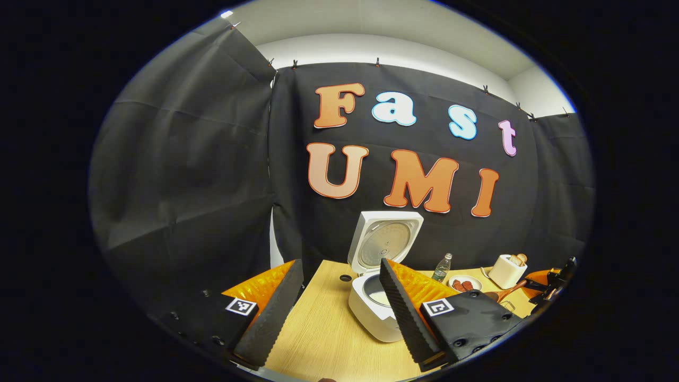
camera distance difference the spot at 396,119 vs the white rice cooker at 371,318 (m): 0.448
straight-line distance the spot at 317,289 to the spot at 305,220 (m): 0.508
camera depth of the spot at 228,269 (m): 0.577
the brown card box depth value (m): Not in the image
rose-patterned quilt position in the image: Not in this picture
